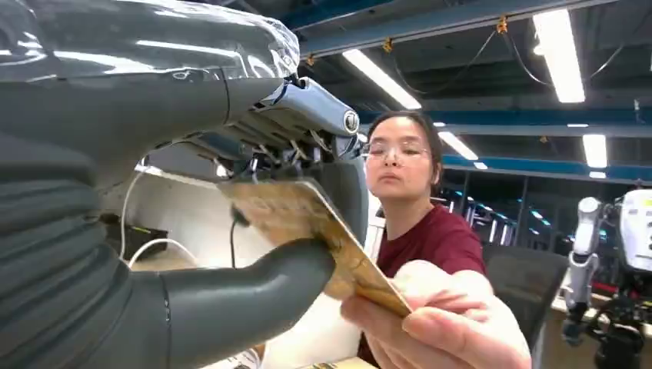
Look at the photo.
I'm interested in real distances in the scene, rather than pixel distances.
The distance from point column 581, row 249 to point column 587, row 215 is 0.6 ft.
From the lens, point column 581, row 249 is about 5.6 ft away.
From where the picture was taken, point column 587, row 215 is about 5.5 ft away.
